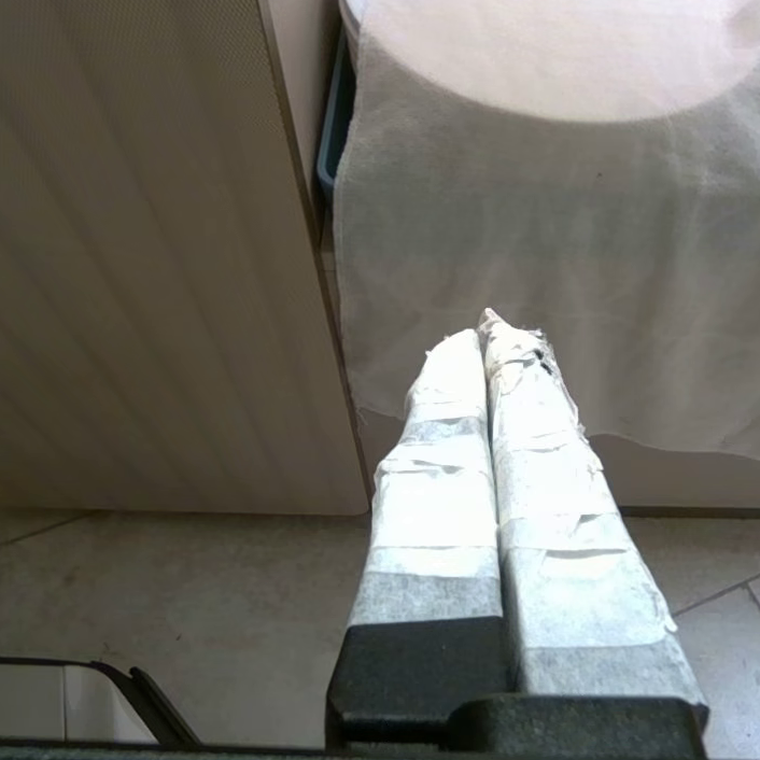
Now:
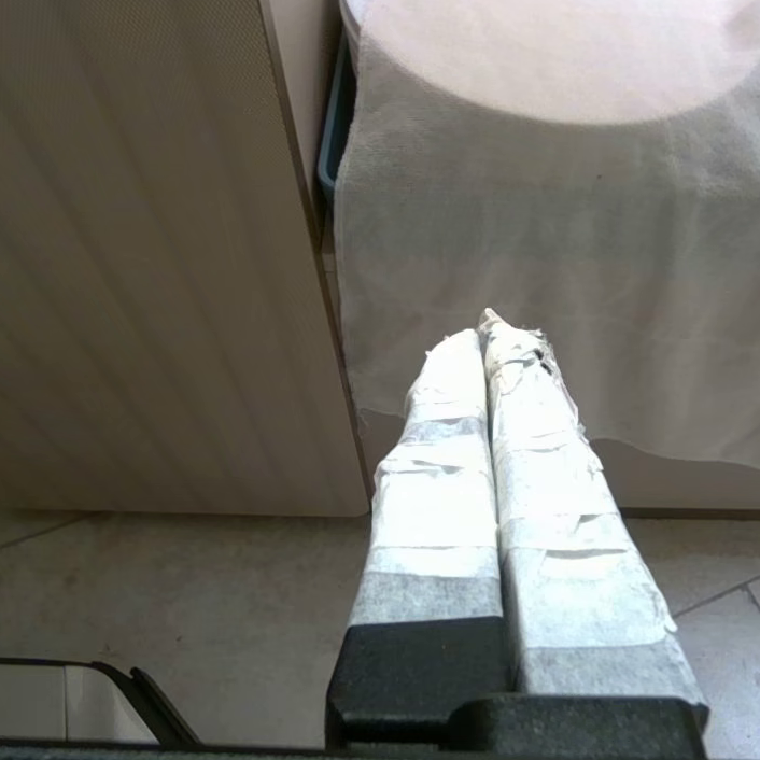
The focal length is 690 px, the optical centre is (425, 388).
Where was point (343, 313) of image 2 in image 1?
[343, 312]
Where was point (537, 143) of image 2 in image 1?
[538, 141]
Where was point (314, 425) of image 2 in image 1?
[314, 424]
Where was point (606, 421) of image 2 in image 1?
[605, 417]
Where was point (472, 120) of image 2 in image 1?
[472, 117]
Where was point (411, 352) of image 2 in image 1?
[411, 351]
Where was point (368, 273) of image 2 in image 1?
[368, 272]
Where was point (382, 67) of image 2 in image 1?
[382, 65]
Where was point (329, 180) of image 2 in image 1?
[329, 178]
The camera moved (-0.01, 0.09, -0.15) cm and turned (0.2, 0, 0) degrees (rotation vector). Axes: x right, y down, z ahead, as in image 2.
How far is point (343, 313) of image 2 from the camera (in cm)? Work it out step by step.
Same point in image 1: (343, 312)
Lens distortion: small
Corrected for the turn = (343, 312) rotated by (-0.2, 0, 0) degrees = (343, 314)
Shift in y = 314 - 313 = 1 px, too small to triangulate
Depth ≈ 41.9 cm
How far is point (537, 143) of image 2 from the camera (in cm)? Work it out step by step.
Same point in image 1: (538, 141)
Lens distortion: small
Corrected for the turn = (538, 141) rotated by (-0.2, 0, 0) degrees = (538, 144)
Shift in x = 538 - 537 = 1 px, too small to triangulate
Depth ≈ 33.0 cm
